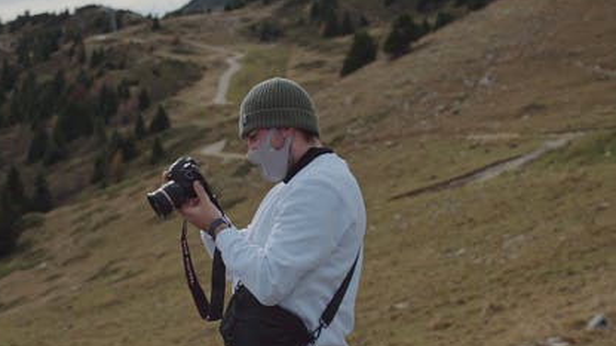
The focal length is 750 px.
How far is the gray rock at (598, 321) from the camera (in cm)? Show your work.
Endpoints: (586, 326), (608, 322)
Real size ≈ 37.7 cm
Size in pixels = √((608 - 586)² + (326 - 322)²) = 22 px
Distance = focal length × real size / size in pixels = 750 × 37.7 / 22 = 1285.2 cm
